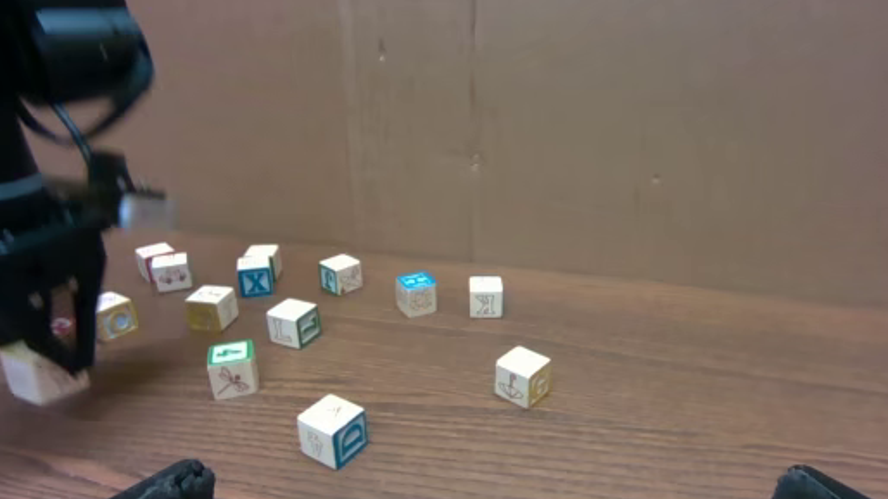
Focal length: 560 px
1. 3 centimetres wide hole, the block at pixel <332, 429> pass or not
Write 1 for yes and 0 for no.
0
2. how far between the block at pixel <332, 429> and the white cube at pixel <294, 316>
15.6 centimetres.
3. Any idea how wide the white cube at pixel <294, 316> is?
4.2 centimetres.
